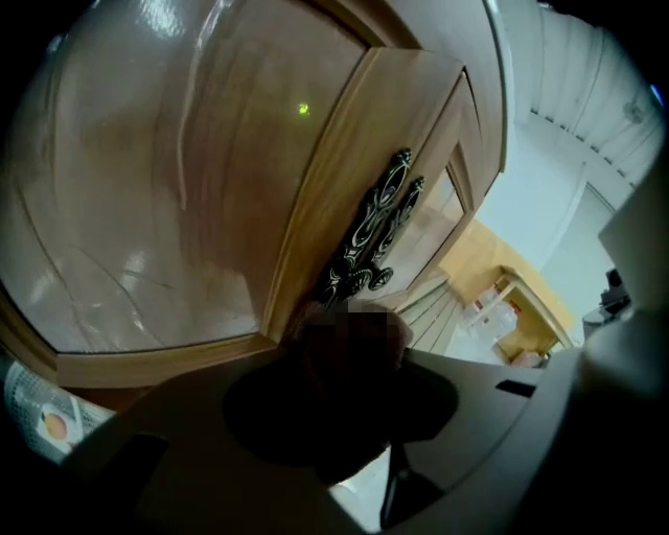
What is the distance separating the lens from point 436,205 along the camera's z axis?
0.142 m

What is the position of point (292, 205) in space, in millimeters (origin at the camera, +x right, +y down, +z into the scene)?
(-18, -25, 60)

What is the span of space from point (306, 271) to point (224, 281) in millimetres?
43

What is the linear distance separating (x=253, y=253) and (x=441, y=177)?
15.3 cm

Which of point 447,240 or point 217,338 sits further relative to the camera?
point 447,240

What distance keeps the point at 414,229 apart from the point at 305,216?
12.9cm

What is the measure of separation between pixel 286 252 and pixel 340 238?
29mm

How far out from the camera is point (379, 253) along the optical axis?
0.119 m

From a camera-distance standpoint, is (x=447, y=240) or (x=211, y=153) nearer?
(x=211, y=153)

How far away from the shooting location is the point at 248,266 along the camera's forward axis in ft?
0.228

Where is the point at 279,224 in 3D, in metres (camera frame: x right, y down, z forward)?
(-0.024, -0.018, 0.064)

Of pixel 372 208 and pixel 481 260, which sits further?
pixel 481 260

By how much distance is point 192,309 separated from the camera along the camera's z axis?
0.210 feet

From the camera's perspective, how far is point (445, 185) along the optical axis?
0.409ft

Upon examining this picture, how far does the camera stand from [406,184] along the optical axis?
8.4 centimetres

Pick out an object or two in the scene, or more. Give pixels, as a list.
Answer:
- cloth (341, 341)

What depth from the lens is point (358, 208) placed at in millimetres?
77

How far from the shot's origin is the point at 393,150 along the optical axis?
63 mm
